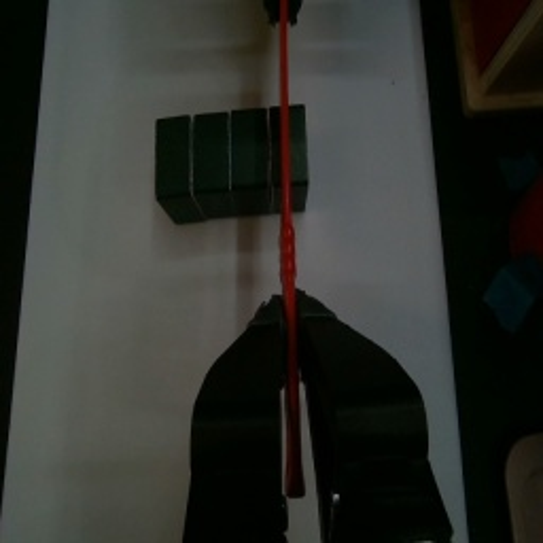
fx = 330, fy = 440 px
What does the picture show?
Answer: A black gripper holds a long, thin red object above a white surface with a row of dark green blocks on it.
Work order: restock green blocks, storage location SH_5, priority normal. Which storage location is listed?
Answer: The storage location listed is SH_5.
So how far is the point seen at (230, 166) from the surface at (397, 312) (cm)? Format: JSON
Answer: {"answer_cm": 12.3}
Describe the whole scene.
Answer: In dim light, two black gripper fingers reach up from the bottom, gripping a thin red strip that runs towards the top of the view. Beneath it, four dark green blocks stand side by side on a white surface. Dark areas flank the surface, with blue, red and wooden items partly visible on the right.
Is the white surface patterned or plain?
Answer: It looks mostly plain, with some soft shadows across it.
